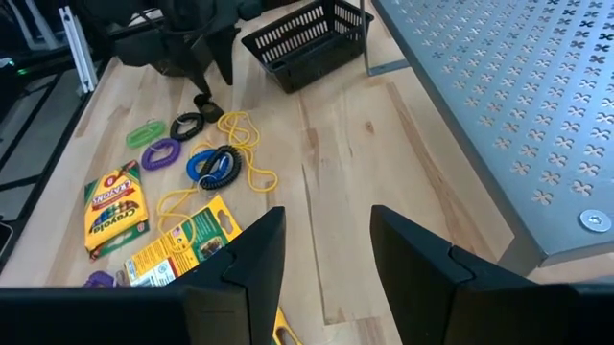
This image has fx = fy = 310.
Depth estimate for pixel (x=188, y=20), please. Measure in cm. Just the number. 36.1
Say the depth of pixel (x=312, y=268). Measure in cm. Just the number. 27.5
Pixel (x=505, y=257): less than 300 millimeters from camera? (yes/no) yes
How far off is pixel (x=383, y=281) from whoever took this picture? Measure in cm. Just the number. 9.5
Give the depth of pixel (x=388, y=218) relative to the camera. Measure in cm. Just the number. 9.4
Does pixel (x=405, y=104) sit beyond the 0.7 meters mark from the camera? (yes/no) no
